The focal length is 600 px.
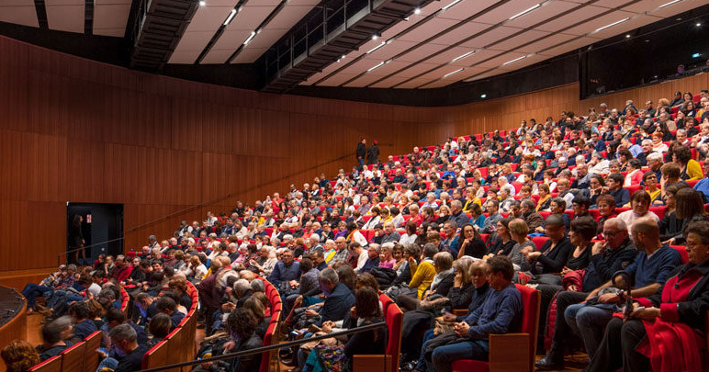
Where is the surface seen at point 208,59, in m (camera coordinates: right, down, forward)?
(-2.83, -2.45, 11.97)

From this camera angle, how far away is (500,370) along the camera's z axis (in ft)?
8.93

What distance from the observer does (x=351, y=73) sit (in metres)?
12.8

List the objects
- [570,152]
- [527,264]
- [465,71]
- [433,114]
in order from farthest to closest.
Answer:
1. [433,114]
2. [465,71]
3. [570,152]
4. [527,264]

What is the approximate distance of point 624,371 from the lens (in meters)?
2.21

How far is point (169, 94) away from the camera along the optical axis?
1215 centimetres

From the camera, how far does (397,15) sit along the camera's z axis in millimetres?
7844

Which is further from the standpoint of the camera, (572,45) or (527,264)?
(572,45)

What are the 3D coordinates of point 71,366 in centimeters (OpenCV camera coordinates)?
(-152, 98, 327)

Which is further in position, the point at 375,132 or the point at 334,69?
the point at 375,132

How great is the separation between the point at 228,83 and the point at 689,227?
38.0 feet

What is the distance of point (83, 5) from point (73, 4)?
126 millimetres

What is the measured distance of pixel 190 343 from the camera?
14.2 ft

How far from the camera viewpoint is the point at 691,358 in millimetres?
2052

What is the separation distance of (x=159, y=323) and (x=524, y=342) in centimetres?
206

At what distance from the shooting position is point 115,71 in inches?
446

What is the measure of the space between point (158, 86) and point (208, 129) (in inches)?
50.8

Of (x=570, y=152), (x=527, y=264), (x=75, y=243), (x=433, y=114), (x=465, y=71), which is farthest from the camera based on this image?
(x=433, y=114)

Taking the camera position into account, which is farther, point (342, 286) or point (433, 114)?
point (433, 114)

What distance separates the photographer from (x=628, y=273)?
2.75 m

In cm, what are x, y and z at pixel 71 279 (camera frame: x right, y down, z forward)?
(-355, 119, 768)

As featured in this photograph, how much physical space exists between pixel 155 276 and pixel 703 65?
365 inches

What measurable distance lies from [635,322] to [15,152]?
993 cm
